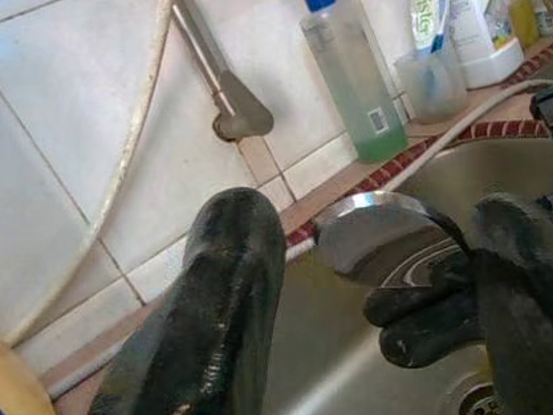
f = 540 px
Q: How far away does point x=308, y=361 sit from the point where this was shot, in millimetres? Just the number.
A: 498
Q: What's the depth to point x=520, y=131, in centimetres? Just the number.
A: 50.7
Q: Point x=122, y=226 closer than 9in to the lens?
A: Nope.
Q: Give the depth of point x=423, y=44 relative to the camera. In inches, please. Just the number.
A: 24.0
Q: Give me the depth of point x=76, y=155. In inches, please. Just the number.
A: 19.7
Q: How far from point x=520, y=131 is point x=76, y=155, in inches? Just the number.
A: 16.6
